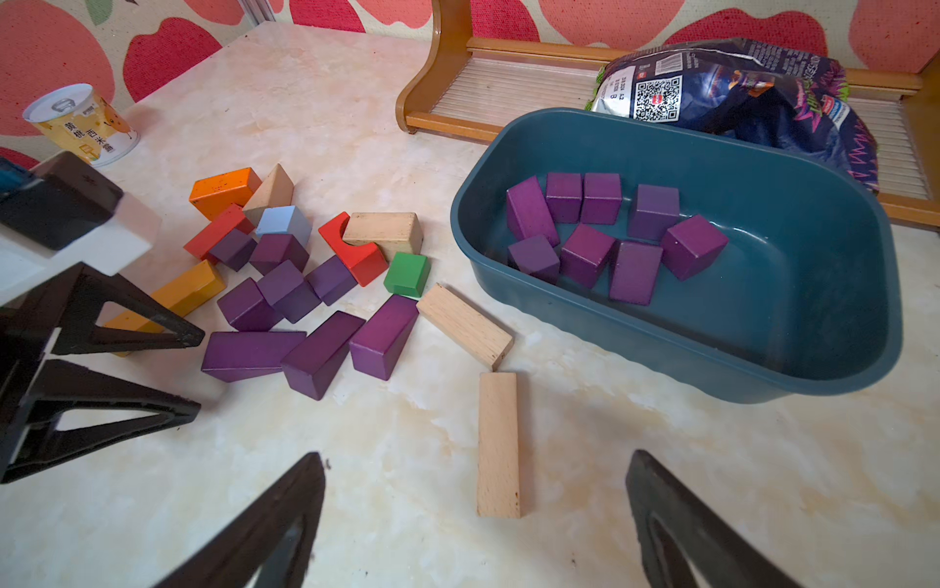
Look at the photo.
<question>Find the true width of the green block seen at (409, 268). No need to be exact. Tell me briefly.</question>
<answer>Close to 3cm.</answer>
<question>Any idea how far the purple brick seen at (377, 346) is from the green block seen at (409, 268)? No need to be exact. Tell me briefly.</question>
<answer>7cm or so.</answer>
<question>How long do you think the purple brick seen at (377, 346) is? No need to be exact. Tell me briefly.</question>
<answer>Roughly 6cm.</answer>
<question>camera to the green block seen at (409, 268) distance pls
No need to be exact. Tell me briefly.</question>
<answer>Somewhere near 27cm.</answer>
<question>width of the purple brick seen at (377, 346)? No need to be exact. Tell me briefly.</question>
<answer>Roughly 3cm.</answer>
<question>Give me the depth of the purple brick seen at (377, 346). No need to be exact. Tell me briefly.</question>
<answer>Estimated at 23cm.</answer>
